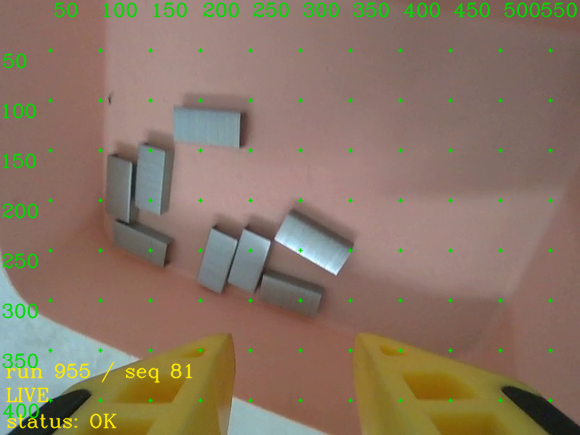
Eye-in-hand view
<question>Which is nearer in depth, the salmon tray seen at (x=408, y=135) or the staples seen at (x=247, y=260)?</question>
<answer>salmon tray</answer>
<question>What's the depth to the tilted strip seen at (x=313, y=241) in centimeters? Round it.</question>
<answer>13</answer>
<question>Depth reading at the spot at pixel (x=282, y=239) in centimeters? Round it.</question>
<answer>13</answer>
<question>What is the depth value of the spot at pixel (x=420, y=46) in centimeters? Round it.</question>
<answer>11</answer>
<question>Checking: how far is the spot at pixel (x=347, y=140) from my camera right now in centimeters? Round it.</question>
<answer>12</answer>
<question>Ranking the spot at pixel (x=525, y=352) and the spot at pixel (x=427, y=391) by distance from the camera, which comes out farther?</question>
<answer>spot at pixel (x=525, y=352)</answer>
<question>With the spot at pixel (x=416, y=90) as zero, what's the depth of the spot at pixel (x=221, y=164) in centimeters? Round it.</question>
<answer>3</answer>
